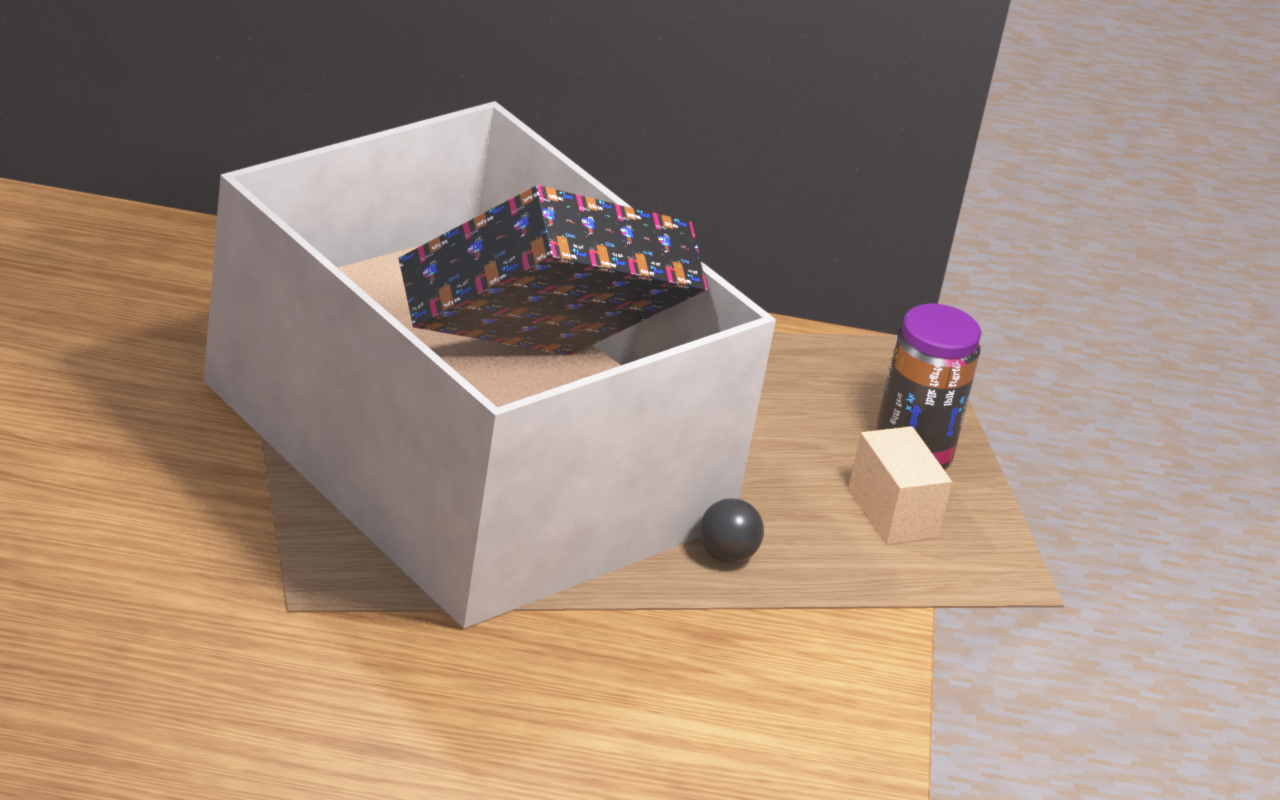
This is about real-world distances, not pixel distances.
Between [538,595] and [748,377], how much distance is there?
0.259m

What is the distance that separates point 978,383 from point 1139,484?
0.277 m

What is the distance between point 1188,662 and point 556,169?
4.485ft

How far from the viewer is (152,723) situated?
2.497 metres

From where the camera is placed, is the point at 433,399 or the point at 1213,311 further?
the point at 1213,311

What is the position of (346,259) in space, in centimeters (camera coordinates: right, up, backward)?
(-26.9, 12.9, -290.4)

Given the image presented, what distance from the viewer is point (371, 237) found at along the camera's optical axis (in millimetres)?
2910

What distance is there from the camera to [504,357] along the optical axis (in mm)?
2783

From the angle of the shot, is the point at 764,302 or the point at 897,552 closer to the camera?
the point at 897,552

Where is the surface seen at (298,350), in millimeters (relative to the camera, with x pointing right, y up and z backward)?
(-294, 43, -2734)

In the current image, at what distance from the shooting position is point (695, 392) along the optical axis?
2678 mm

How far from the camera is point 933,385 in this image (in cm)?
286.3

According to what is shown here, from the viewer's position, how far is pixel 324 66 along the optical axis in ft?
10.667

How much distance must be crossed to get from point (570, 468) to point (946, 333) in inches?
16.76

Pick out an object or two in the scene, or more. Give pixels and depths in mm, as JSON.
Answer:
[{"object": "ball", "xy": [731, 530], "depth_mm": 2736}]

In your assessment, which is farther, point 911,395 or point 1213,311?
point 1213,311

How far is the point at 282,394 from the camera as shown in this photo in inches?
109.27

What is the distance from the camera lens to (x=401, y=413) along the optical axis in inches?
103.58
